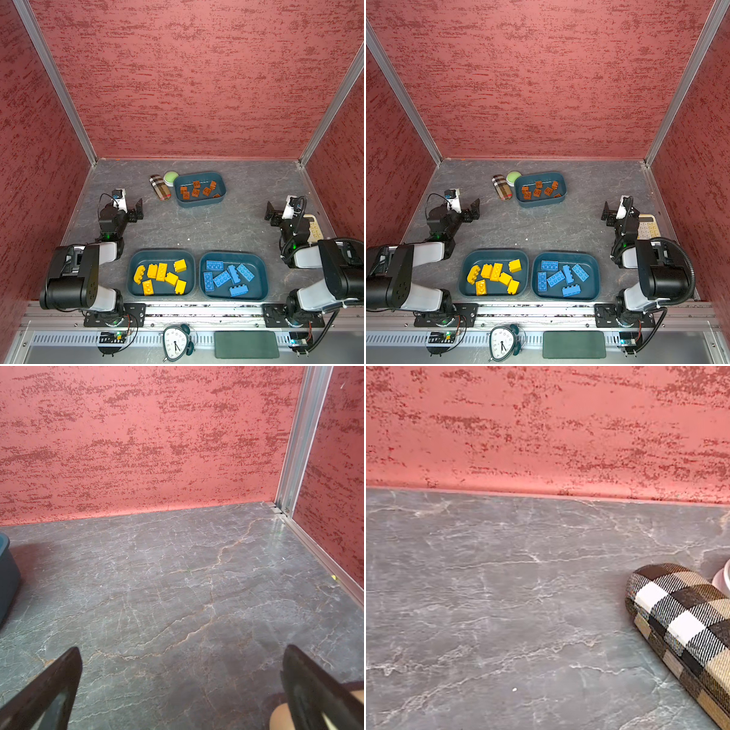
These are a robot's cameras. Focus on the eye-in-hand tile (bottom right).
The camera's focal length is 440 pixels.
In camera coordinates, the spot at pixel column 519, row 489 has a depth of 47.5 centimetres.
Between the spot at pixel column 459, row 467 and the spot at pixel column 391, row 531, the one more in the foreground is the spot at pixel column 391, row 531.
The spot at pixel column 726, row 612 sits 26.6 centimetres from the camera.
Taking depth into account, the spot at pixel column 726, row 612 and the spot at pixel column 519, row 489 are 26.7 centimetres apart.
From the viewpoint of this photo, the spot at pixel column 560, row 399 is 42.9 centimetres away.
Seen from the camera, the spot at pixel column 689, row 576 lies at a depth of 29.6 centimetres.
